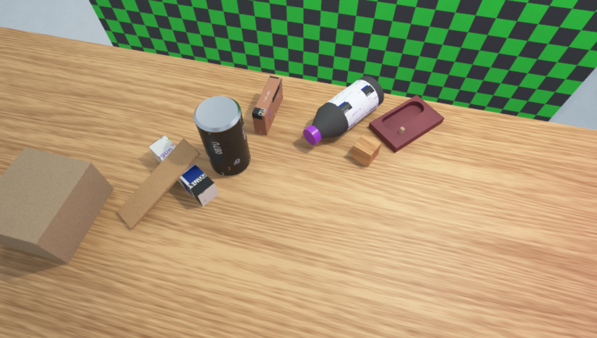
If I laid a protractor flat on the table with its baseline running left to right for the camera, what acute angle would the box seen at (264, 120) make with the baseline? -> 73°
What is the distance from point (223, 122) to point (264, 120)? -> 12cm
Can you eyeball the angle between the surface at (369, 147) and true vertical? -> 90°
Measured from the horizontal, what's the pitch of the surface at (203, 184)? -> 1°
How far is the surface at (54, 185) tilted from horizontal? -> 0°
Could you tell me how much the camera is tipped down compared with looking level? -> 57°
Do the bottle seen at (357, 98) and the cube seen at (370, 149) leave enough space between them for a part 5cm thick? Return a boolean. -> false
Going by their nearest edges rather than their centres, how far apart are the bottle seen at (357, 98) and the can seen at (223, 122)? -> 9cm
